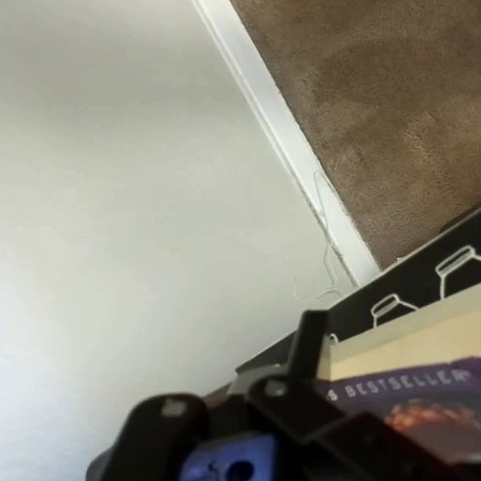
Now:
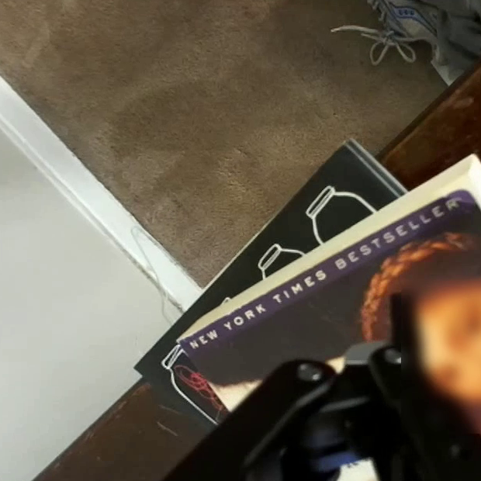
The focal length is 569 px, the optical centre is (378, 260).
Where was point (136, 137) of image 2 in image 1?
[337, 85]
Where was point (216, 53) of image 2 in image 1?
[429, 10]
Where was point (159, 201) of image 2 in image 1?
[344, 151]
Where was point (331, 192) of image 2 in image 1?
[470, 253]
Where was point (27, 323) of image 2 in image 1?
[206, 244]
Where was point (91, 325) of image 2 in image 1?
[259, 257]
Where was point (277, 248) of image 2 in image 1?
[394, 299]
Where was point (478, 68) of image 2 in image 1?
out of view
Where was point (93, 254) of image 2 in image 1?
[275, 191]
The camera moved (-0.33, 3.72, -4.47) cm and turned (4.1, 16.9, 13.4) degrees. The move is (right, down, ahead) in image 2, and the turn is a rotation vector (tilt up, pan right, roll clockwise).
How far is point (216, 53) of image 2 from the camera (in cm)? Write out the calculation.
Match in image 1: (429, 10)
Lens distortion: small
Without the rotation = (429, 10) rotated by (-4.1, -16.9, -13.4) degrees = (206, 65)
Parallax in y = 65 − 53 = 12 px
Pixels from centre = 65 − 260 = -195 px
Depth = (focal length × move down − pixels from centre × move ahead) / parallax = (569 × 3.72 − (-195) × (-4.47)) / 12 = (2116.68 − 871.65) / 12 = 1245.03 / 12 = 103.8 cm
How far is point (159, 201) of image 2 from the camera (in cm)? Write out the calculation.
Match in image 1: (344, 151)
Lens distortion: small
Without the rotation = (344, 151) rotated by (-4.1, -16.9, -13.4) degrees = (148, 218)
Parallax in y = 218 − 201 = 17 px
Pixels from centre = 218 − 260 = -42 px
Depth = (focal length × move down − pixels from centre × move ahead) / parallax = (569 × 3.72 − (-42) × (-4.47)) / 17 = (2116.68 − 187.74) / 17 = 1928.94 / 17 = 113.5 cm
